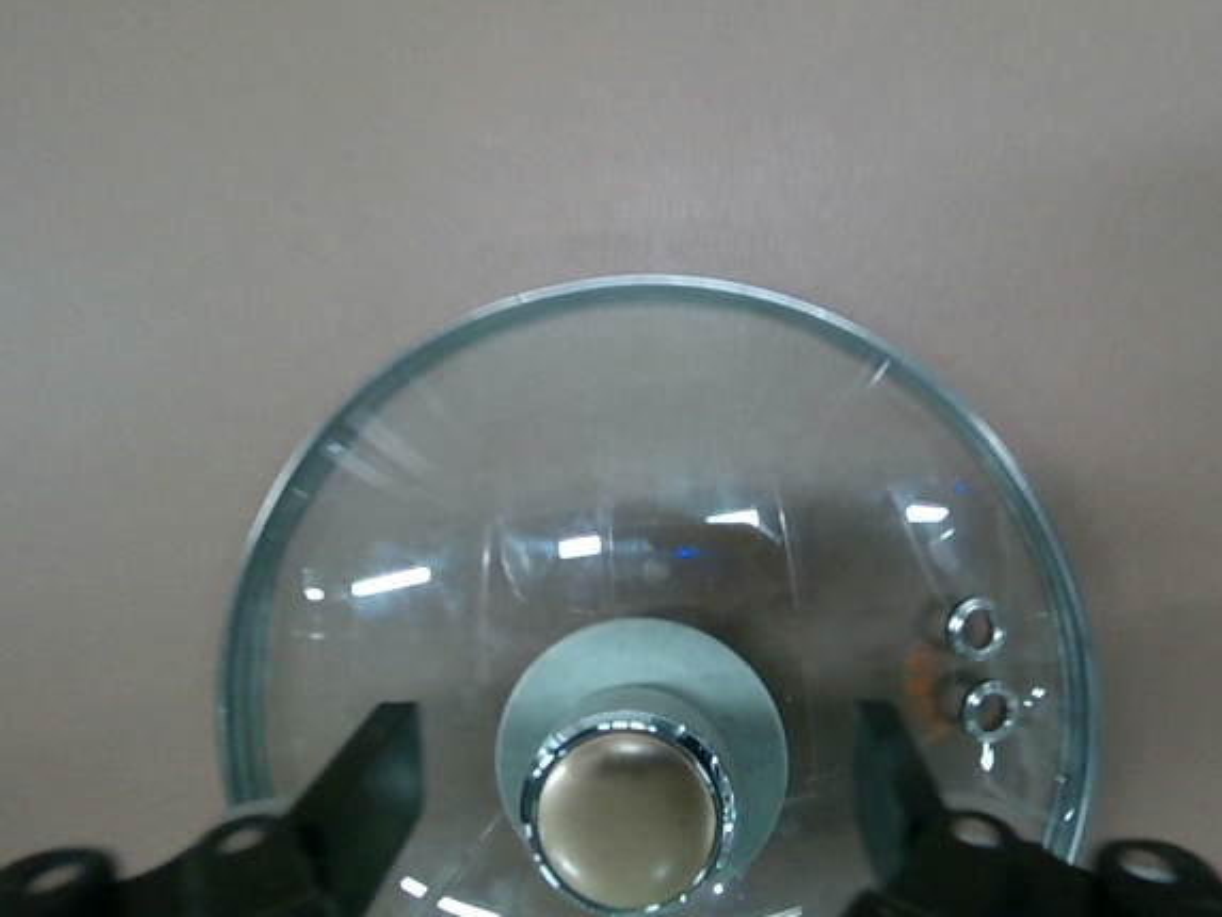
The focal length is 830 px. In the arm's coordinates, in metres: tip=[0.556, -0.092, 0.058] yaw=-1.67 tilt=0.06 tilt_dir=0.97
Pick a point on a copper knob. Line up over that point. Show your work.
Copper knob: at (630, 817)
Spot straight below the gripper: (640, 713)
Error right in the picture ≈ -0.002 m
Error up in the picture ≈ -0.020 m
Picture right, in the arm's axes = (cos(yaw), sin(yaw)) = (cos(-1.67), sin(-1.67)) = (-0.099, -0.995)
Picture up, in the arm's axes = (-sin(yaw), cos(yaw)) = (0.995, -0.099)
Move = error right × picture right + error up × picture up = -0.002 × (-0.099, -0.995) + (-0.020) × (0.995, -0.099) = (-0.020, 0.004) m
Target = tip + move = (0.556, -0.092) + (-0.020, 0.004) = (0.536, -0.088) m
Distance to move = √((-0.020)² + 0.004²) = 0.02040 m
Lined up already (within 0.02 m)? 0.02040 ≥ 0.02, so no
